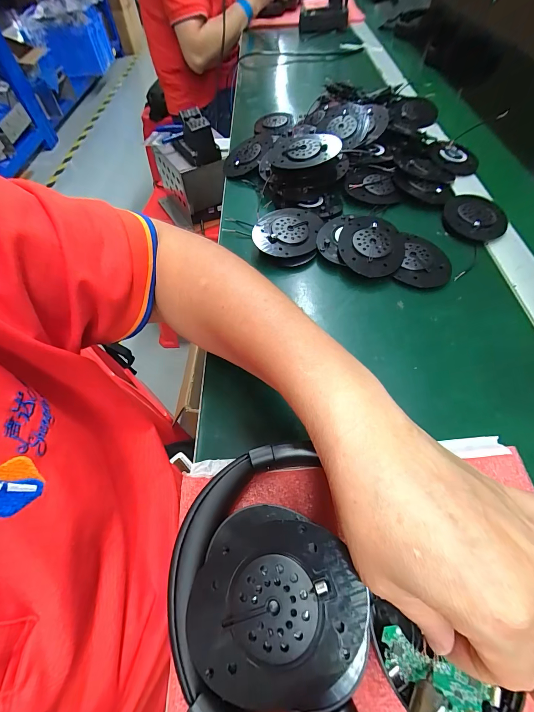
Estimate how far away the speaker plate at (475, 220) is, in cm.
36.2
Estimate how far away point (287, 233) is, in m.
0.34
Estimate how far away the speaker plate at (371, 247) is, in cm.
33.0
